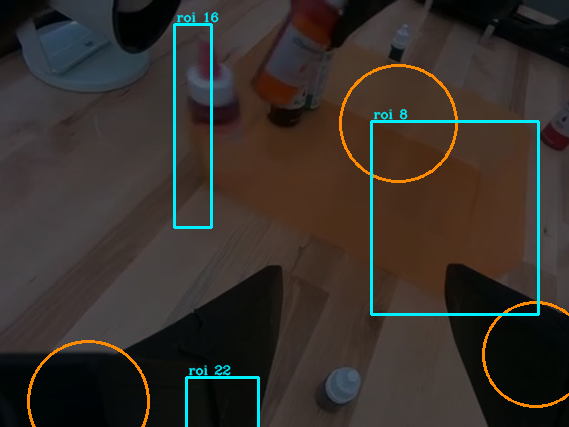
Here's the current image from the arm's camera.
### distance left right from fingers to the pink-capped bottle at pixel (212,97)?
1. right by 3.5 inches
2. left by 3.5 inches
2

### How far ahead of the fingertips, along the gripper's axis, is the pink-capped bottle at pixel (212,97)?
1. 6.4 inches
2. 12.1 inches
1

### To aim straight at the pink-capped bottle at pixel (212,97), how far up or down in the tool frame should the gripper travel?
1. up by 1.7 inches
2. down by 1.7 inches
1

